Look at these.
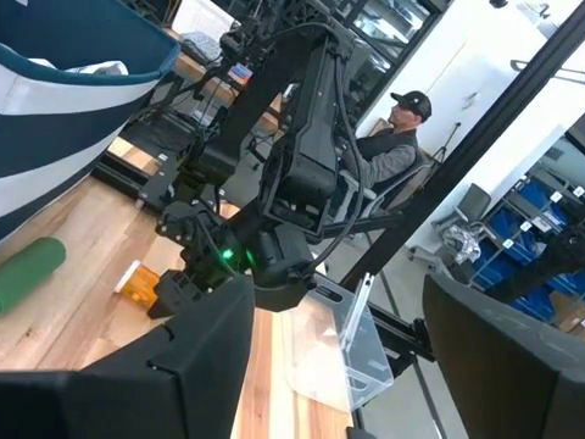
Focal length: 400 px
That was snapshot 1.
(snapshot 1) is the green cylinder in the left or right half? left
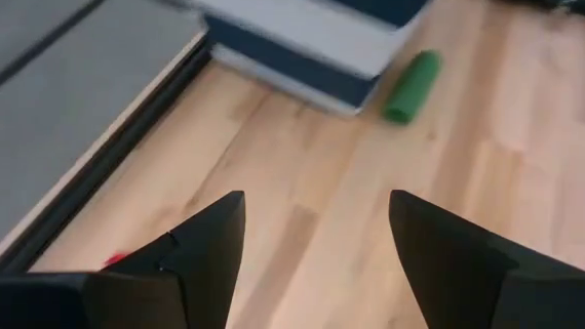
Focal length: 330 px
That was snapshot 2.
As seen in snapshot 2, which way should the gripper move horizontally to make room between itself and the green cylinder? left
